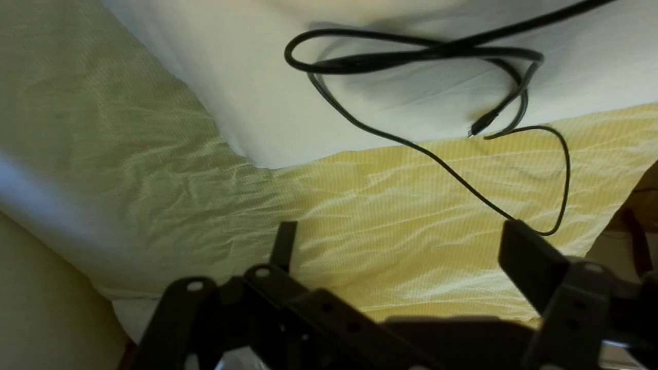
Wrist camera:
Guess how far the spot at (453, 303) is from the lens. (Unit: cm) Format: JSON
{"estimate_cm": 95.2}
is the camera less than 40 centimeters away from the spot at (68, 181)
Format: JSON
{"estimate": false}
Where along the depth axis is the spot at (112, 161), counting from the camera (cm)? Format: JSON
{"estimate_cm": 79.8}
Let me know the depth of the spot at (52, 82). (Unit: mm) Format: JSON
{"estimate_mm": 634}
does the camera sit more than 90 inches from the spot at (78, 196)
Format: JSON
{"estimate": false}
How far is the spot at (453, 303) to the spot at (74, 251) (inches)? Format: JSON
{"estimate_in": 45.1}
